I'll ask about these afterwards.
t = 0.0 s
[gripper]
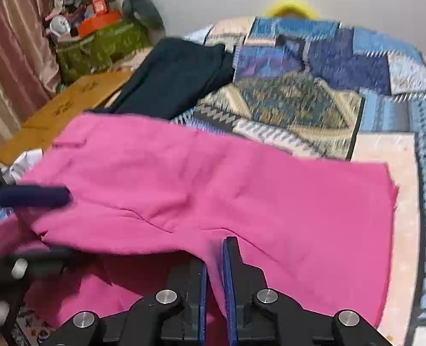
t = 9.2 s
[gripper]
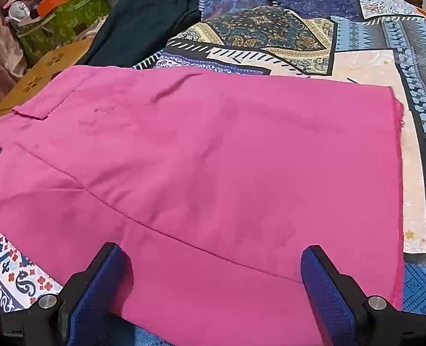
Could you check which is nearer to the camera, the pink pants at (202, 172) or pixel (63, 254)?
pixel (63, 254)
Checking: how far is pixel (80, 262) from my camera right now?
approximately 4.0 inches
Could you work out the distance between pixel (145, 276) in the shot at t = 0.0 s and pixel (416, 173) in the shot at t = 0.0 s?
approximately 11.8 inches
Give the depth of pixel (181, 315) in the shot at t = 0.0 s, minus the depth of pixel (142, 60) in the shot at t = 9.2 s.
-10.6 inches
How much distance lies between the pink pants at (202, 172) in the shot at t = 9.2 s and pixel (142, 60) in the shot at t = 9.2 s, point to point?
approximately 10.8 inches
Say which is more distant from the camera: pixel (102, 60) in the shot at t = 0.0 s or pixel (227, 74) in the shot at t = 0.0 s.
pixel (102, 60) in the shot at t = 0.0 s
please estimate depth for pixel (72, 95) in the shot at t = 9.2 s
approximately 7.2 inches
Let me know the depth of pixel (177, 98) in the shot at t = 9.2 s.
approximately 6.9 inches
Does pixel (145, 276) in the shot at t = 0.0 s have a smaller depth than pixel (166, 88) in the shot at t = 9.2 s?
yes
